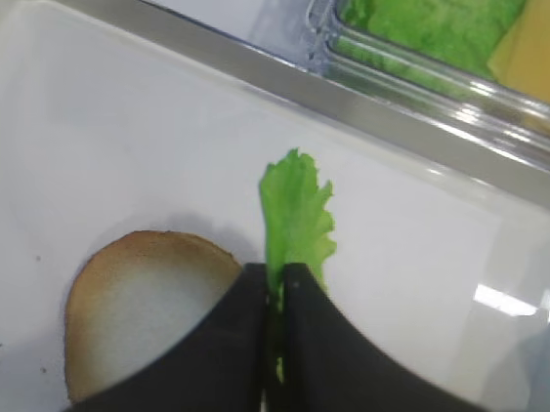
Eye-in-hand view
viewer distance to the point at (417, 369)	9.9 inches
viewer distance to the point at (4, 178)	10.0 inches
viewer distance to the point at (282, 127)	10.8 inches
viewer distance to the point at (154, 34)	10.7 inches
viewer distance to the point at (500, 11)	10.3 inches
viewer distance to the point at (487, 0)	10.2 inches
